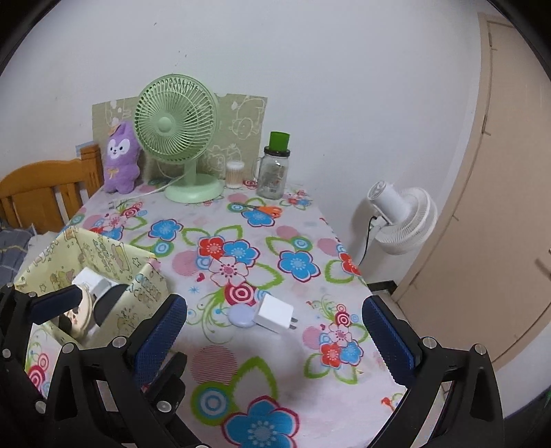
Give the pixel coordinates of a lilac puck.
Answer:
[241,316]

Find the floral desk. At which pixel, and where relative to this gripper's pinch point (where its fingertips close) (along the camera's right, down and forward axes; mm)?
(261, 375), offset (-15, 133, 88)

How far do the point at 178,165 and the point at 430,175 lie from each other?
3.601 ft

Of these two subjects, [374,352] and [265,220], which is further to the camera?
[265,220]

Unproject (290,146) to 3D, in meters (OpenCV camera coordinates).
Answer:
(0.056, -0.294, 0.657)

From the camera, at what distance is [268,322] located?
0.259m

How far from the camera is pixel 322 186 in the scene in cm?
76.4

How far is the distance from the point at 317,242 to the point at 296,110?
427 millimetres

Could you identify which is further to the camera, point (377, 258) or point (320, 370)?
point (377, 258)

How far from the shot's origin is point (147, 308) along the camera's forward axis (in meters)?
0.205

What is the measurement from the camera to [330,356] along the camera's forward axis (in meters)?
0.249

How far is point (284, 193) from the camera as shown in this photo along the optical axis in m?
0.645

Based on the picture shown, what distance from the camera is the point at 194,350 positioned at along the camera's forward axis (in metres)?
0.229

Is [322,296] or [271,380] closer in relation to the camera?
[271,380]

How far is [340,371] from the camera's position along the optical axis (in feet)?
0.756

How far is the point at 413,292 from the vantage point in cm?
113.2

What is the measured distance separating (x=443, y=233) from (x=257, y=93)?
3.782 feet

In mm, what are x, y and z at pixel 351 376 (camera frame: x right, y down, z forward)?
(103, 187, 225)

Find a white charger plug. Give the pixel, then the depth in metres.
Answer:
(274, 314), 0.265 metres

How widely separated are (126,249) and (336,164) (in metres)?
0.706
